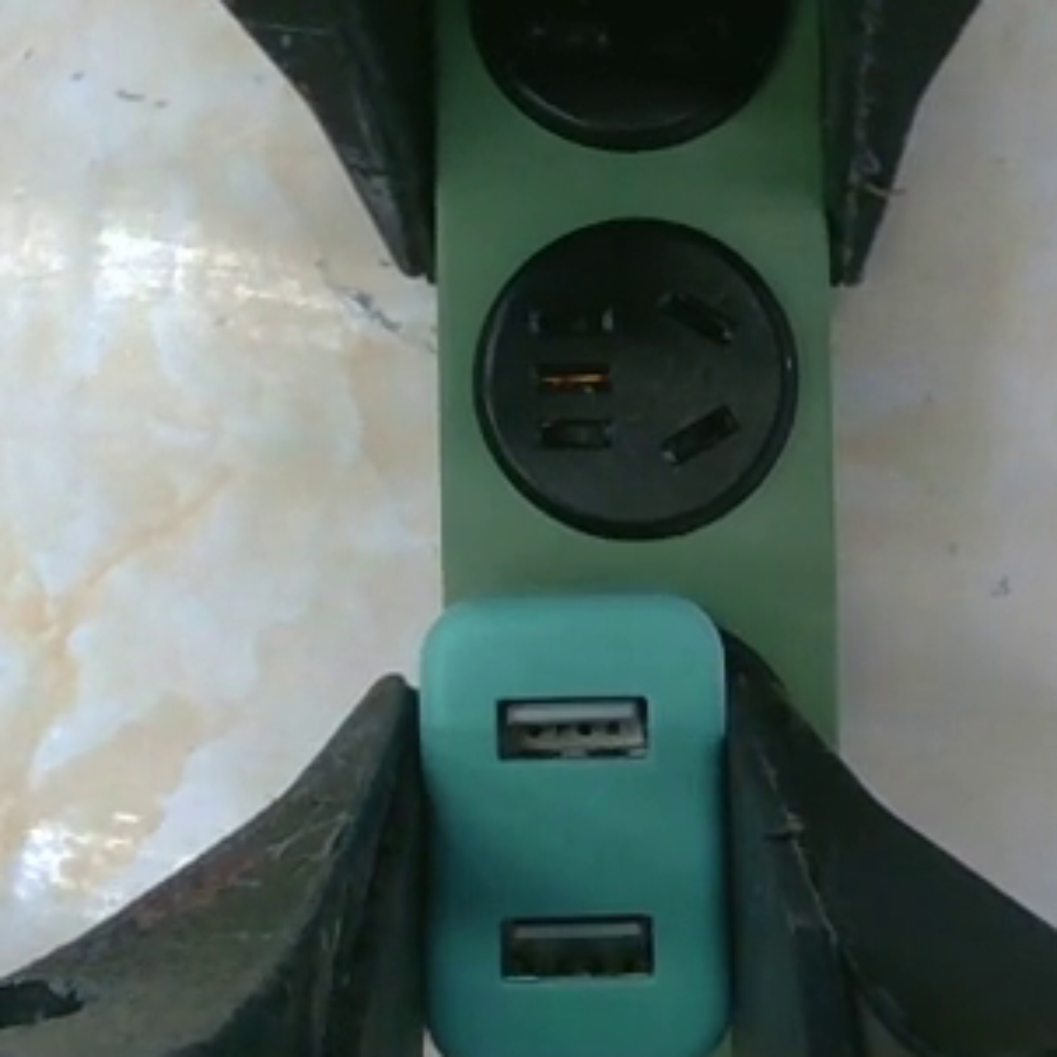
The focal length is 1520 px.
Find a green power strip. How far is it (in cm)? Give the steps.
Pixel: (540, 187)
Edges: (437, 200), (819, 192)
Apparent size = √((819 - 437)² + (200 - 192)²) = 382 px
Actual size ≈ 4.4 cm
Depth = focal length · actual size / apparent size = 1520 · 4.4 / 382 = 17.5 cm
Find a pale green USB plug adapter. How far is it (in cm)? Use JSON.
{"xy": [568, 680], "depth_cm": 12.5}
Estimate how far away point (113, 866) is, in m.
0.199
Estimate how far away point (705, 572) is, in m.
0.173
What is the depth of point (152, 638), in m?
0.200
